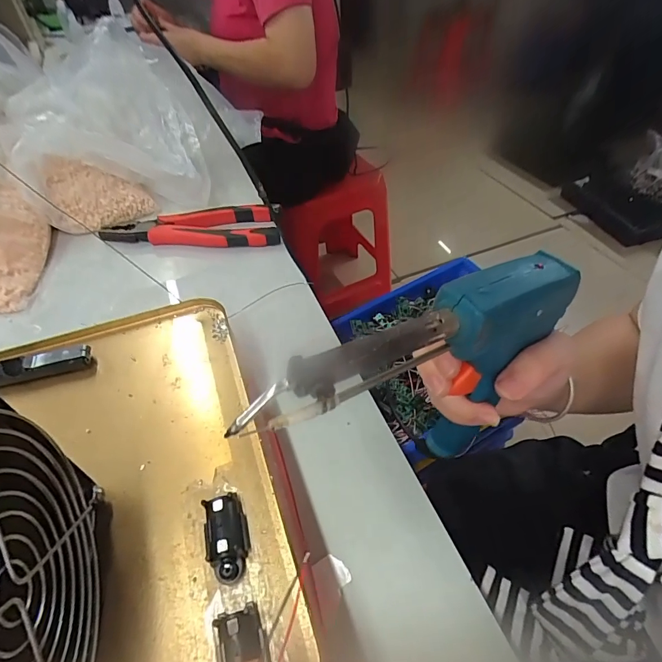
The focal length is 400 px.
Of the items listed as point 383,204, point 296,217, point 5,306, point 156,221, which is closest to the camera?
point 5,306

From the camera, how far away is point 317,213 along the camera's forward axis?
44.57 inches

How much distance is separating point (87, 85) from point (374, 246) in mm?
1065

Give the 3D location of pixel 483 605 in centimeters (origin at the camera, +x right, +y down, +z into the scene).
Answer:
(8.7, 15.6, 22.8)

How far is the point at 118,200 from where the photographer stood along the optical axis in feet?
1.549

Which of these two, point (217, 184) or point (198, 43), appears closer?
point (217, 184)

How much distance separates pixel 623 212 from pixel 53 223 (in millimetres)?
2105

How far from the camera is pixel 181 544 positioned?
186mm

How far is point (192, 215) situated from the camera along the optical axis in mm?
450

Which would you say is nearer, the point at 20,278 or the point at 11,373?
the point at 11,373

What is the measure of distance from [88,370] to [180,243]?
0.724 feet

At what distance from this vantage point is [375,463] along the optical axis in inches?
10.56

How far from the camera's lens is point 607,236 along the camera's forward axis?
1746 mm

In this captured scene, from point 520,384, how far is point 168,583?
0.196 m

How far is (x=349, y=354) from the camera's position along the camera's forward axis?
0.152 metres

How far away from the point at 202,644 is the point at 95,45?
579mm

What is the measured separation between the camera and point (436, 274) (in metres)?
0.708

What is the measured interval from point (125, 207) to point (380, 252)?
1094 mm

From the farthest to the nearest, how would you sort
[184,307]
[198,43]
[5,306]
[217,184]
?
1. [198,43]
2. [217,184]
3. [5,306]
4. [184,307]

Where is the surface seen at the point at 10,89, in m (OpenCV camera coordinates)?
(-0.391, -0.294, 0.490)

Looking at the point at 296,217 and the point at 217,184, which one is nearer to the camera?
the point at 217,184

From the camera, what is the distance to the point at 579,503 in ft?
1.246

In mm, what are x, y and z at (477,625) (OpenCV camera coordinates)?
(82, 165, 226)
